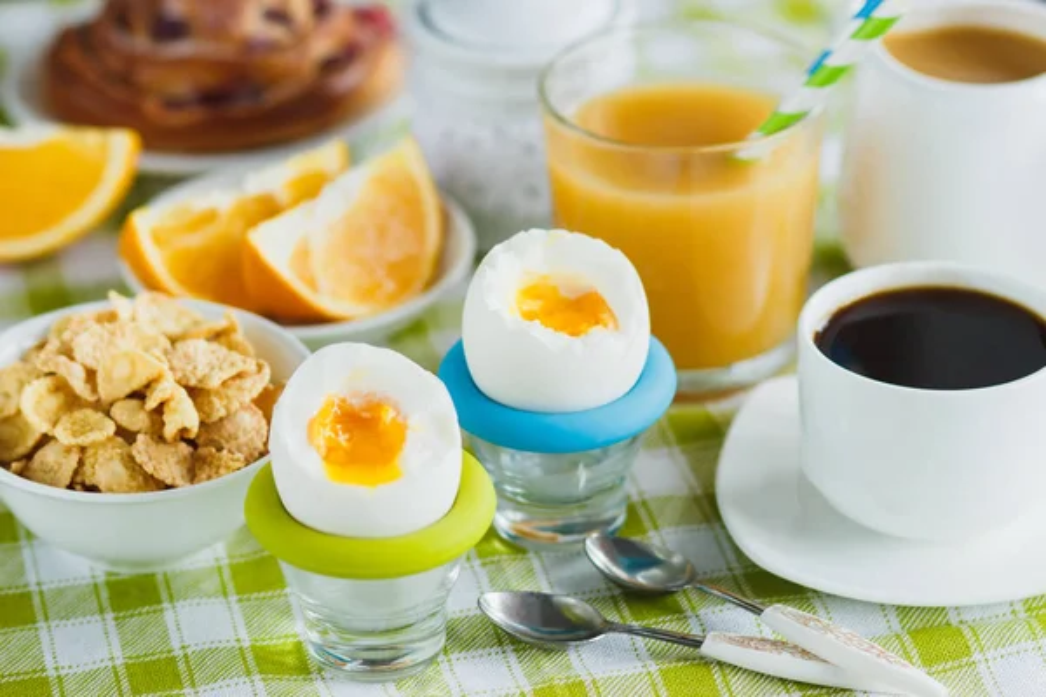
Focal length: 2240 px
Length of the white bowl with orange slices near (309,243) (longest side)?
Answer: about 0.111 m
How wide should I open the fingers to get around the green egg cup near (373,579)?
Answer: about 0.050 m
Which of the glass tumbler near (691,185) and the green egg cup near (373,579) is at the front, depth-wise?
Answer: the green egg cup
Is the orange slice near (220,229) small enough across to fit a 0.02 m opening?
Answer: no
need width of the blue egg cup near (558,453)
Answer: about 0.062 m
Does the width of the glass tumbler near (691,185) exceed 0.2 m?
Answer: no
